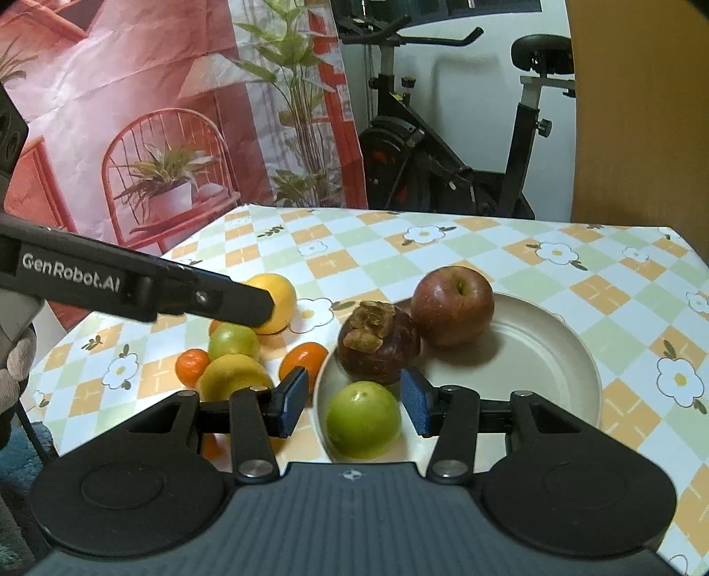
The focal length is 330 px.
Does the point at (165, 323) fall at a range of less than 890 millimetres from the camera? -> yes
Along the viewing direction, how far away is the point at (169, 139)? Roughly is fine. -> It's about 778 millimetres away.
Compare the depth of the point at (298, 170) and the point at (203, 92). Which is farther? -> Probably the point at (298, 170).
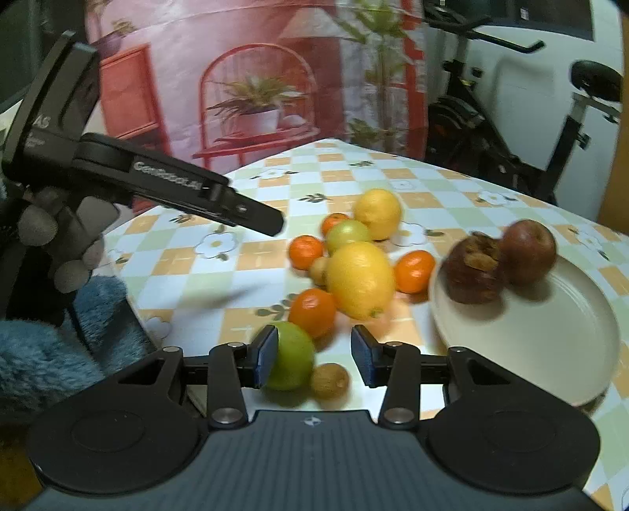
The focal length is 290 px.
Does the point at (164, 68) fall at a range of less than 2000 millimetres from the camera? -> yes
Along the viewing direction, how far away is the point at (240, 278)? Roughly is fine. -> It's about 291 millimetres away.
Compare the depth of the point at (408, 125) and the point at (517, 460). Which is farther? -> Probably the point at (408, 125).
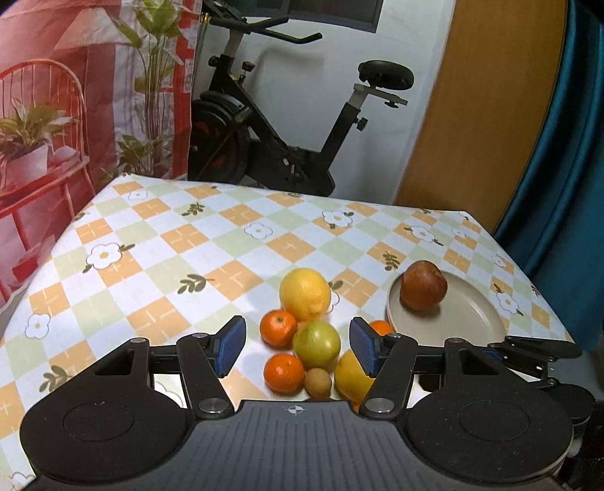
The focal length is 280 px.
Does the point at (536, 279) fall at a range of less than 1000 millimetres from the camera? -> yes
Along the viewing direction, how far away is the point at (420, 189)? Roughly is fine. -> It's about 691 millimetres away.
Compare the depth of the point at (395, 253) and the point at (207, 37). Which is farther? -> Probably the point at (207, 37).
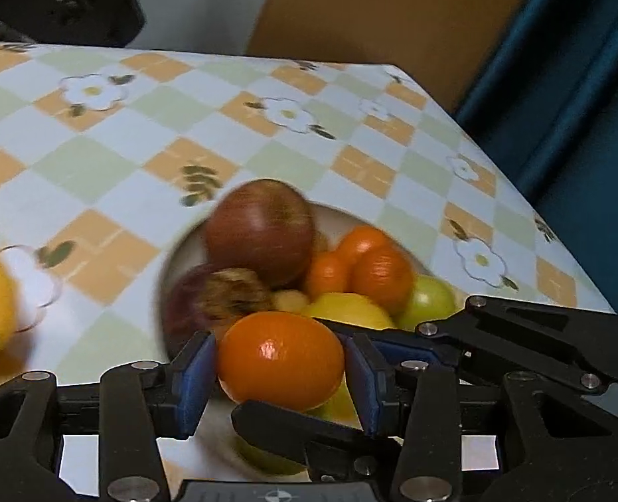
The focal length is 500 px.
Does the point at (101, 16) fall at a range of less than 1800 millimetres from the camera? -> yes
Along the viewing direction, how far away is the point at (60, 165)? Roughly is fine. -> It's about 298 millimetres away.
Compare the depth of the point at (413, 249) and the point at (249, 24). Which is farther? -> Probably the point at (249, 24).
